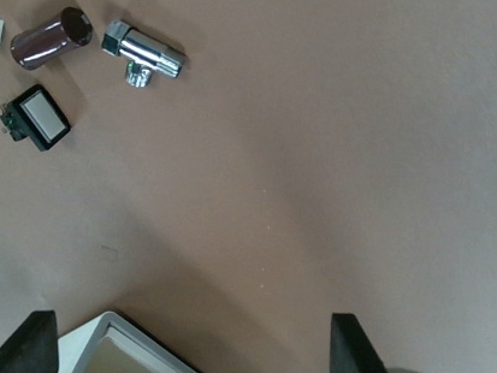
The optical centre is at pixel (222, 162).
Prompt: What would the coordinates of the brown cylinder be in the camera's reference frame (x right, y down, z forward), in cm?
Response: (-11.0, -9.4, 33.1)

